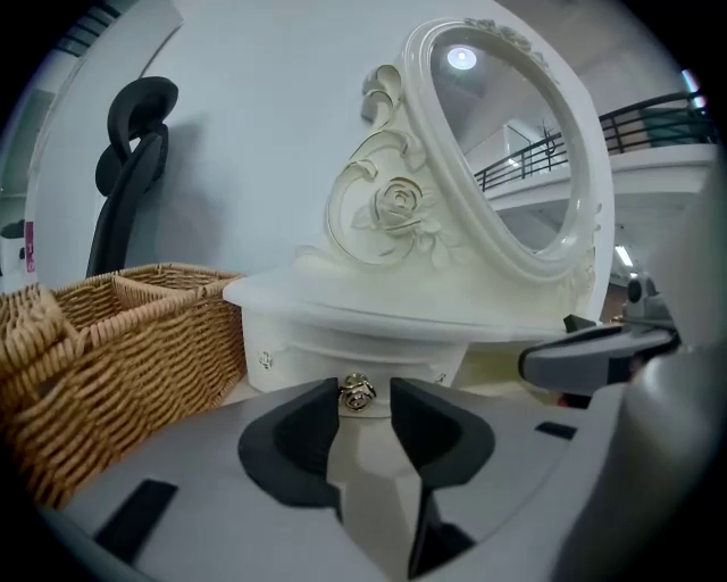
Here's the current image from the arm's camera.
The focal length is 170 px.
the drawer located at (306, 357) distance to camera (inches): 4
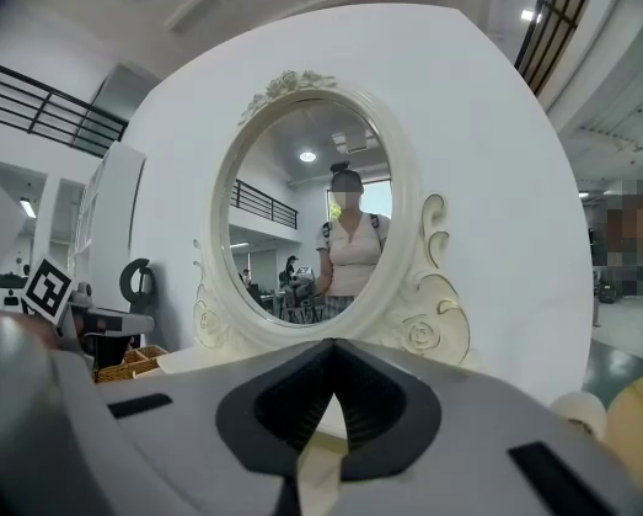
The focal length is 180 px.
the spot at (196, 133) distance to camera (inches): 25
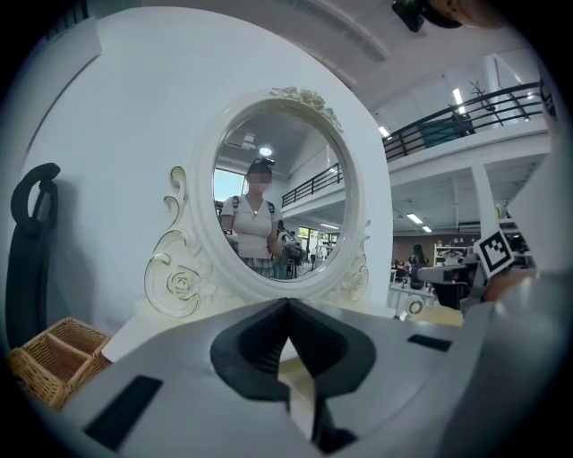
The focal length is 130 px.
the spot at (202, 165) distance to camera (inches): 9
